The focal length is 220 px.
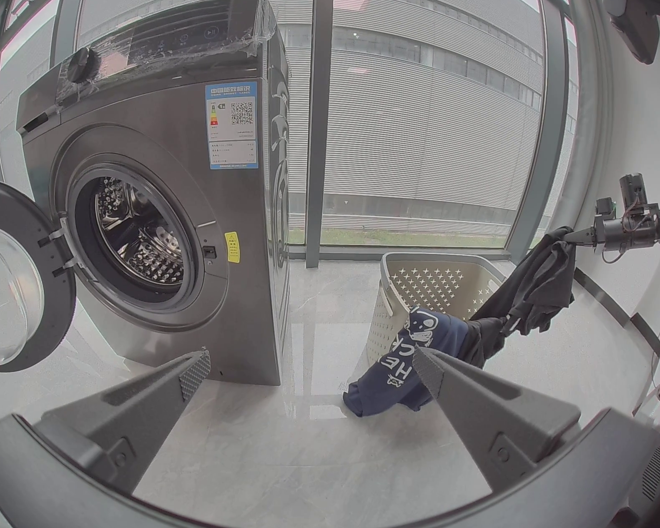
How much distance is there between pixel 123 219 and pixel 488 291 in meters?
1.207

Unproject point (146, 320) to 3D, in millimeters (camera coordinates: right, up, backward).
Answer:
(-447, -152, -421)

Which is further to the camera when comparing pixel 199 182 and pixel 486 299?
pixel 486 299

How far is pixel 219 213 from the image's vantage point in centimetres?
28.4

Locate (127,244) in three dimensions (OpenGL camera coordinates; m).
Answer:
(-0.631, 0.049, -0.506)

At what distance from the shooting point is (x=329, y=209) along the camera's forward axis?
1135 millimetres

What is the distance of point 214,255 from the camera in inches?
12.89

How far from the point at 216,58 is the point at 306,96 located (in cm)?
75.7

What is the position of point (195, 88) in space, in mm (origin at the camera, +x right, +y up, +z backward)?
(-163, 216, -184)

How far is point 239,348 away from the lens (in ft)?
1.520

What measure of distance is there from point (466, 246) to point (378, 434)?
4.382 ft

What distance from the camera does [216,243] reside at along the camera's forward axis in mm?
318

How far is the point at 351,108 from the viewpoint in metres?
0.859

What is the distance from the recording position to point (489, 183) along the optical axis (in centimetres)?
114.7

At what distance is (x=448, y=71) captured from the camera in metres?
0.773

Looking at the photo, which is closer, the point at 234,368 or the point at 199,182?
the point at 199,182

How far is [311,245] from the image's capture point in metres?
1.060

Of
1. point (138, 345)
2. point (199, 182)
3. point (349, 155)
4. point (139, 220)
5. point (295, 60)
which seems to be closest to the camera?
point (199, 182)

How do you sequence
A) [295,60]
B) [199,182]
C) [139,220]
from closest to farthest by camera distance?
1. [199,182]
2. [139,220]
3. [295,60]

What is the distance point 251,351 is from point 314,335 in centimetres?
33.6

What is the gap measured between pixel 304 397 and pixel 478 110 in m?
1.545

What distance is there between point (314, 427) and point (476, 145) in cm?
149.5
